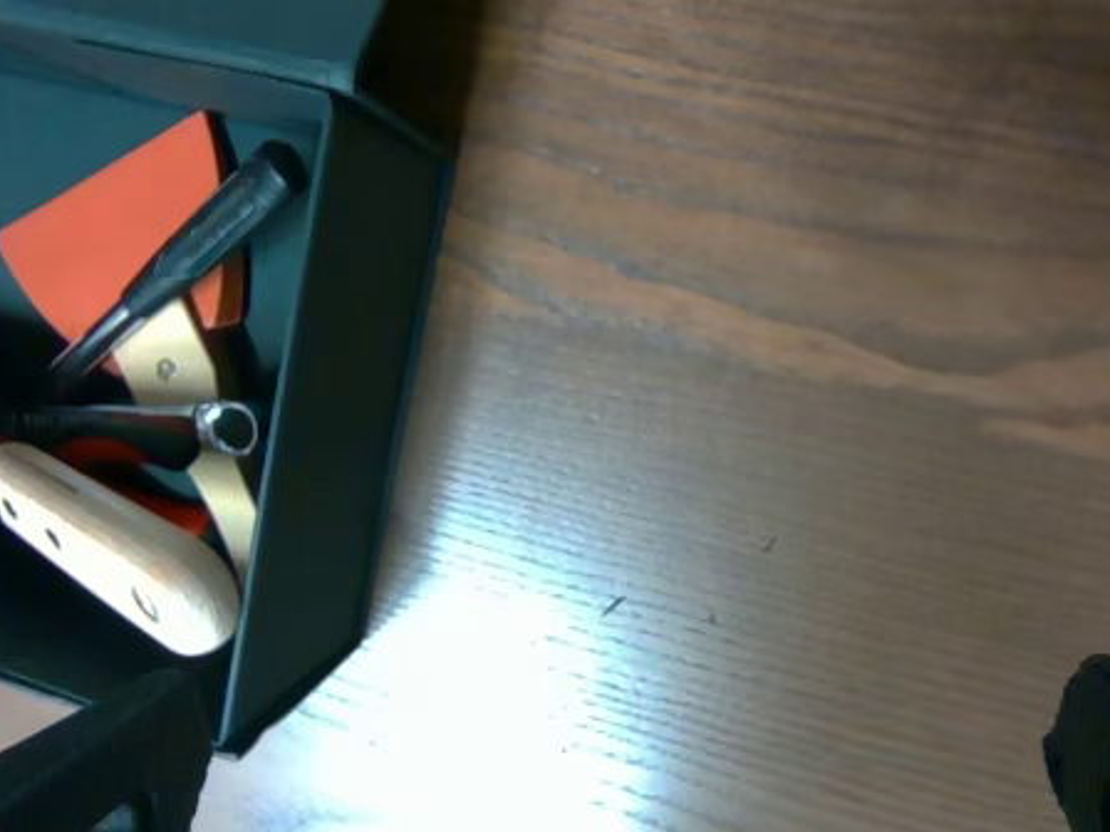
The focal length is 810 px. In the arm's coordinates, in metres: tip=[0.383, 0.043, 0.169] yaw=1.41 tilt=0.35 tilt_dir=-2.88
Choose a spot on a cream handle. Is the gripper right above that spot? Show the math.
Cream handle: pixel (137, 560)
Where the gripper would land: (664, 488)
Gap right in the image ≈ -0.136 m
Gap up in the image ≈ -0.010 m
Image right, in the arm's axes = (cos(yaw), sin(yaw)) = (cos(1.41), sin(1.41)) = (0.160, 0.987)
Image up, in the arm's axes = (-sin(yaw), cos(yaw)) = (-0.987, 0.160)
Move = gap right * image right + gap up * image up = -0.136 * (0.160, 0.987) + (-0.010) * (-0.987, 0.160) = (-0.012, -0.136) m
New position = tip + move = (0.383, 0.043) + (-0.012, -0.136) = (0.371, -0.093) m
Distance to move = sqrt((-0.012)^2 + (-0.136)^2) = 0.137 m
Lined up (within 0.02 m)? 0.137 >= 0.02, so no
